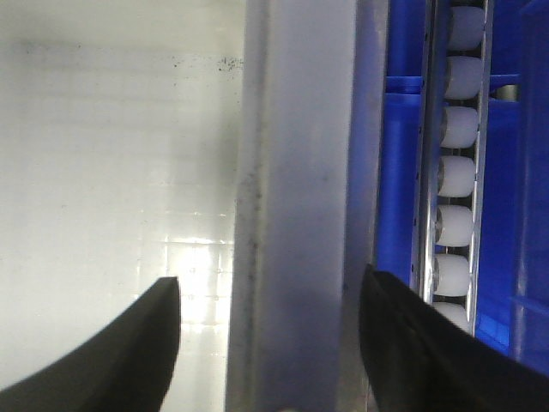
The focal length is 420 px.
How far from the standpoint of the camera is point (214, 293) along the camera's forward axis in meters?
0.299

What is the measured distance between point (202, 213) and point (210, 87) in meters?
0.087

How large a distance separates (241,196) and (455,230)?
0.246m

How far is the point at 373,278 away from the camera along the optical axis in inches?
4.61

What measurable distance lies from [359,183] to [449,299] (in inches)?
4.63

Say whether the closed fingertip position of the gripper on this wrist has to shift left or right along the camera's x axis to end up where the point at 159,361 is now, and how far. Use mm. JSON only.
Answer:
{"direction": "left", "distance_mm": 23}

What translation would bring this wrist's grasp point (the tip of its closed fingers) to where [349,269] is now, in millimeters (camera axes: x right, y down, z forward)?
(46, 18, 143)

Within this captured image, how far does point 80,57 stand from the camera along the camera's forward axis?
11.61 inches

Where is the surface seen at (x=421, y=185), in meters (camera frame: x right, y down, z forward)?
(0.110, -0.004, 0.322)

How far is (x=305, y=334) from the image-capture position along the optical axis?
0.091 meters

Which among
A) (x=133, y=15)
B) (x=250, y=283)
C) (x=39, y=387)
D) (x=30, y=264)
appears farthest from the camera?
(x=30, y=264)

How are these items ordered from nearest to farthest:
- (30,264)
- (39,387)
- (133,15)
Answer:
(39,387), (133,15), (30,264)

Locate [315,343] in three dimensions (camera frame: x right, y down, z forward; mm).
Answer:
(8, 32, 90)

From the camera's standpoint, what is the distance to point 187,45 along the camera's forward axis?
279 millimetres

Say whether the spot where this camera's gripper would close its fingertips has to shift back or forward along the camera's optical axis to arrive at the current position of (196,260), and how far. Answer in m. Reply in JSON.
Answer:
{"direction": "forward", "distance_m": 0.176}

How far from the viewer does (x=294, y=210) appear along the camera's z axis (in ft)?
0.297

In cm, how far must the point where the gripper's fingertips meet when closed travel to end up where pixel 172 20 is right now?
18.3

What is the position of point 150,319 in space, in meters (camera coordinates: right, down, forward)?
(-0.028, 0.029, 0.097)

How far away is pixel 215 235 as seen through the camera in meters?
0.297

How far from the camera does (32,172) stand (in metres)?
0.292

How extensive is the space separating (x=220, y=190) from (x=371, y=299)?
0.651 ft

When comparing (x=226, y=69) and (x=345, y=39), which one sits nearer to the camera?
(x=345, y=39)

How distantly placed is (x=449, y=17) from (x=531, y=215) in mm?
154

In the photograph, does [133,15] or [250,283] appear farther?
[133,15]

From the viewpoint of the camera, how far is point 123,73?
294mm

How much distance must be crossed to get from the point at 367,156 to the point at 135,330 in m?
0.220

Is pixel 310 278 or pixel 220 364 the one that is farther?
pixel 220 364
